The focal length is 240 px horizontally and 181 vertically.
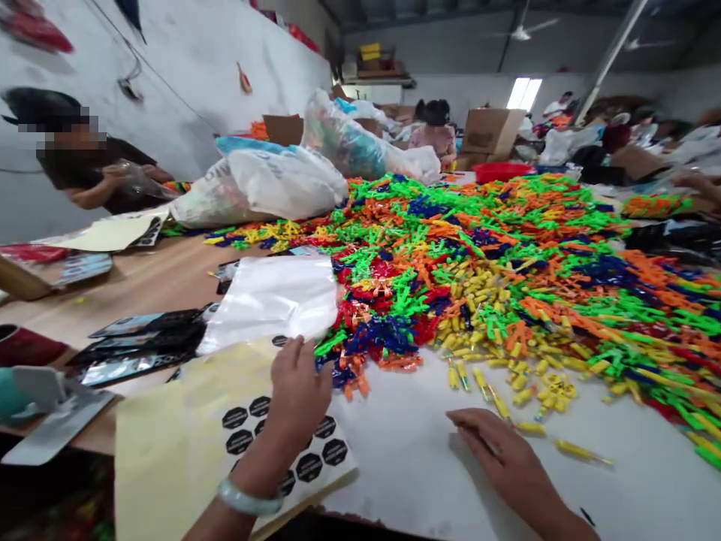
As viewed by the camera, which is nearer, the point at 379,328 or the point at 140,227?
the point at 379,328

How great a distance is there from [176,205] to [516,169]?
6.685 feet

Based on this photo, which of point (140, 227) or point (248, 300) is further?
point (140, 227)

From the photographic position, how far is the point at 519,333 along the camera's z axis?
1.409ft

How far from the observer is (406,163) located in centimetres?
144.0

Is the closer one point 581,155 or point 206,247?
point 206,247

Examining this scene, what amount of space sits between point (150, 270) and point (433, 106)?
2.203 m

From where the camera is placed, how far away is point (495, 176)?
5.207 ft

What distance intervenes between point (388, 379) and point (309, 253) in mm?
526

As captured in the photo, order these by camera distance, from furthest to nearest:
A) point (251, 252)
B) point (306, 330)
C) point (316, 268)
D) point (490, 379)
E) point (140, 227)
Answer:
point (140, 227)
point (251, 252)
point (316, 268)
point (306, 330)
point (490, 379)

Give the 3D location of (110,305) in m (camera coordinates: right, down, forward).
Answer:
(-0.627, 0.119, 0.648)

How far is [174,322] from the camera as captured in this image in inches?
20.92

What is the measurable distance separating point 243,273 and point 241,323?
203 millimetres

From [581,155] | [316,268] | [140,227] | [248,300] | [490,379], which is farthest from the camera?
[581,155]

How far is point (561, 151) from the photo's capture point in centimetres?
312.5

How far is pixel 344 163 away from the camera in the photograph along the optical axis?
134.3 centimetres

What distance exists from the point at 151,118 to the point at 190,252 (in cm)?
233.8

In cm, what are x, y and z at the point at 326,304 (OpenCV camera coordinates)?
(-7.3, 10.0, 53.5)

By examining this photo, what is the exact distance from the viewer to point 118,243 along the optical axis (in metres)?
0.887

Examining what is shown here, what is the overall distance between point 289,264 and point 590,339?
2.348 ft

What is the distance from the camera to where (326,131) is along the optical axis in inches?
49.17

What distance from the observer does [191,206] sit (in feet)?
3.267

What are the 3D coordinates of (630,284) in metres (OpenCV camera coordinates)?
(0.614, 0.043, 0.491)
